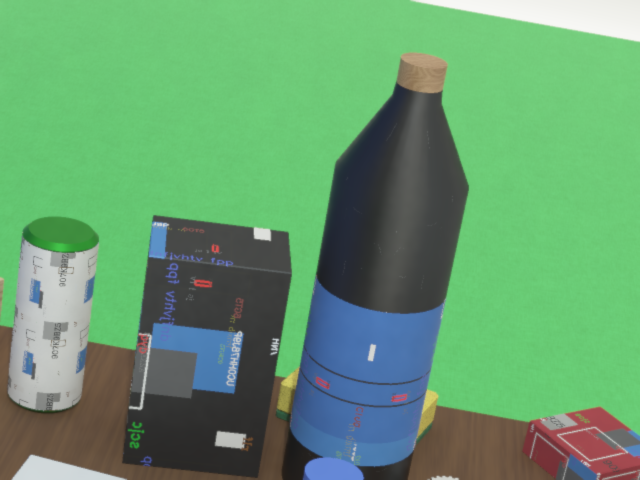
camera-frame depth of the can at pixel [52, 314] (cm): 114.2
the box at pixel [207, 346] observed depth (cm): 110.0
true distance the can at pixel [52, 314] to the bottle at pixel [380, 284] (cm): 24.2
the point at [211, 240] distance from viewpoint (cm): 110.8
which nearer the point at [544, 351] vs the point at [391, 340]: point at [391, 340]
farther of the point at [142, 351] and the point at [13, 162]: point at [13, 162]
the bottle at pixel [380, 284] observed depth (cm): 105.1
